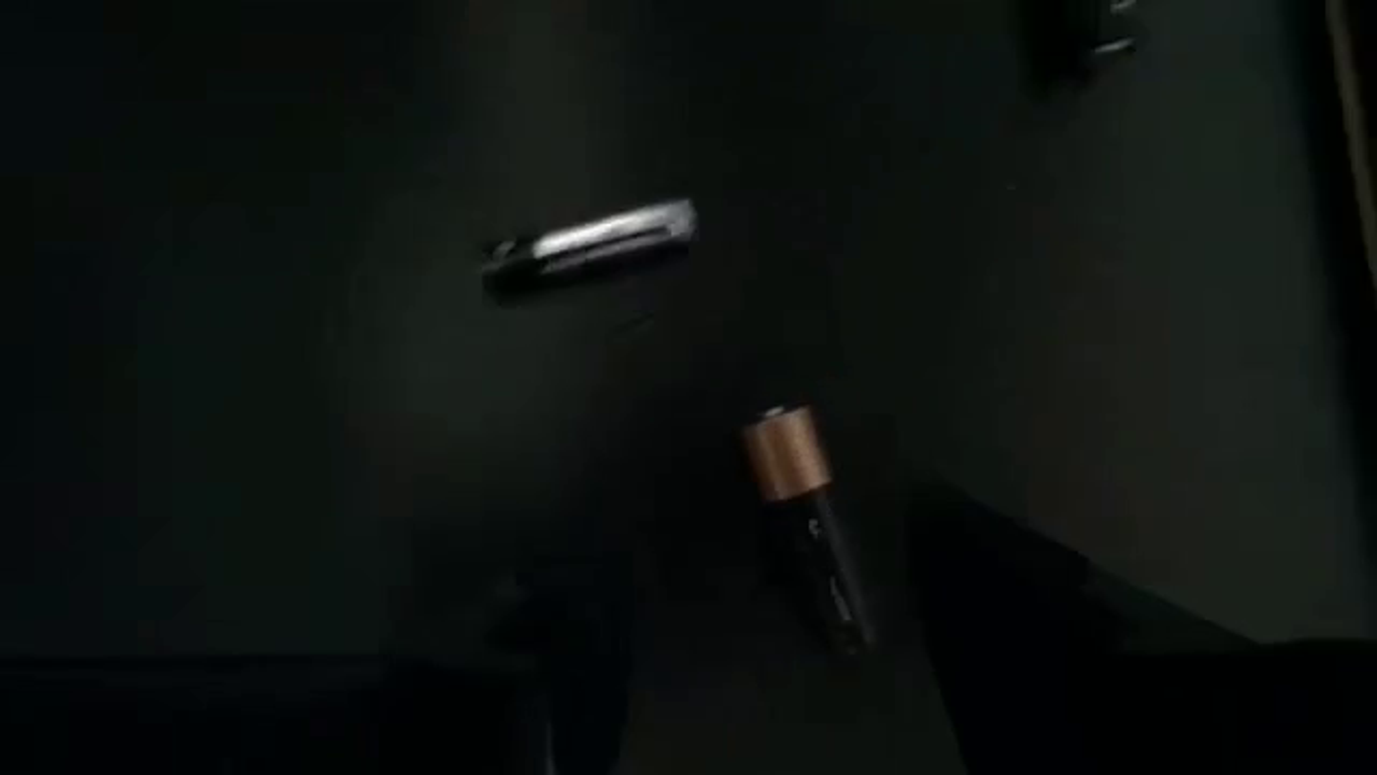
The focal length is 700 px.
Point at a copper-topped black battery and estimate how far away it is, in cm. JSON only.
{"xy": [786, 453], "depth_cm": 14.0}
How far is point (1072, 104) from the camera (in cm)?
15.9
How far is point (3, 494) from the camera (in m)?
0.14
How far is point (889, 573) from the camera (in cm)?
14.7
